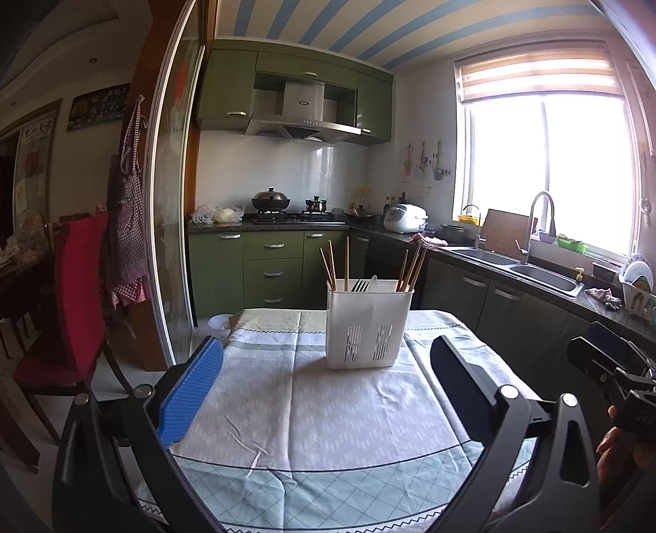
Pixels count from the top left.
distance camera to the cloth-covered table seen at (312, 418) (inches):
12.8
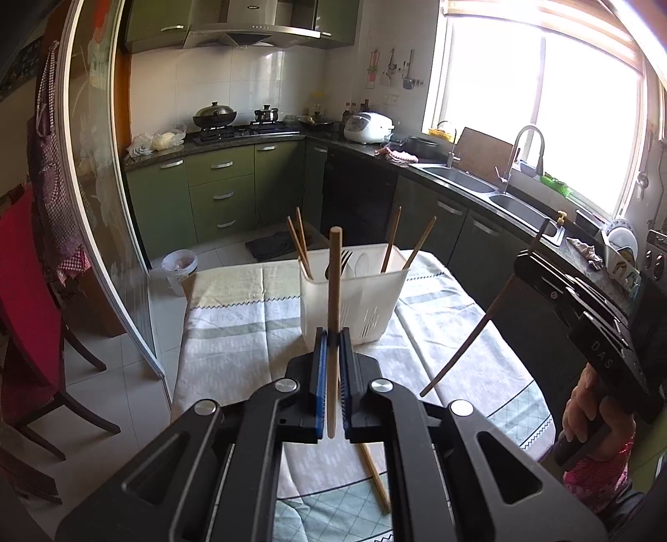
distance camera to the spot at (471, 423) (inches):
2.2
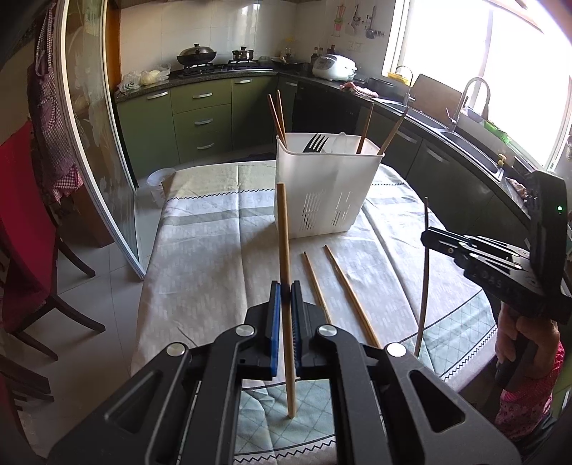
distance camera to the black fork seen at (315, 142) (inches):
11.7
